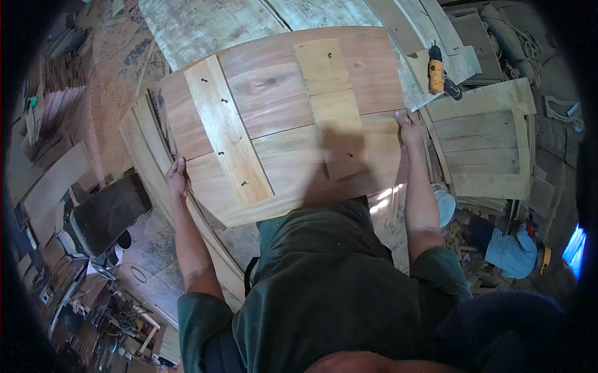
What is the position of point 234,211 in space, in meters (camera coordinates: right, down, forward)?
(-0.203, 0.079, 0.575)

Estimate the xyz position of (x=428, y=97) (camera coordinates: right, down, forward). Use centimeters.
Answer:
(45.6, -31.3, 51.0)

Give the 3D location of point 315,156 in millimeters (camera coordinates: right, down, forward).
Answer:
(44, -83, 540)

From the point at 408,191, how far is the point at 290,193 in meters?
0.341

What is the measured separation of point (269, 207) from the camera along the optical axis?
583 mm

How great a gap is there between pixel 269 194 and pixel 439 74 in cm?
68.8

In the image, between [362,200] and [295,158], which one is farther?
[362,200]

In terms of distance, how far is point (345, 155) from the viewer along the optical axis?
1.760 ft

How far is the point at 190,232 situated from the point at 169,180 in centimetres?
17.3

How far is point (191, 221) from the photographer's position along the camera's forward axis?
463 mm

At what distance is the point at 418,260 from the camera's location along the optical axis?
0.310m

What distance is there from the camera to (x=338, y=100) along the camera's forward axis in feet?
1.576

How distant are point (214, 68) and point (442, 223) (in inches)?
71.74

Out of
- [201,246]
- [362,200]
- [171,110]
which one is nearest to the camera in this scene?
[201,246]

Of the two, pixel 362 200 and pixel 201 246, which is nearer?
pixel 201 246

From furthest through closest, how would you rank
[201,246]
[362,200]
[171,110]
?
[362,200]
[171,110]
[201,246]

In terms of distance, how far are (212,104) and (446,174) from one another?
1.805 metres

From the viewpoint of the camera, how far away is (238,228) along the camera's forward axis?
154.3 cm

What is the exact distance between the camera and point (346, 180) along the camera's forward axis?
572mm

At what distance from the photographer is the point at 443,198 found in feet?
4.128

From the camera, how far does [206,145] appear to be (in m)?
0.494

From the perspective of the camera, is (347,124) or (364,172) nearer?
(347,124)

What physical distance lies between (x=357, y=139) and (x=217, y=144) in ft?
1.298
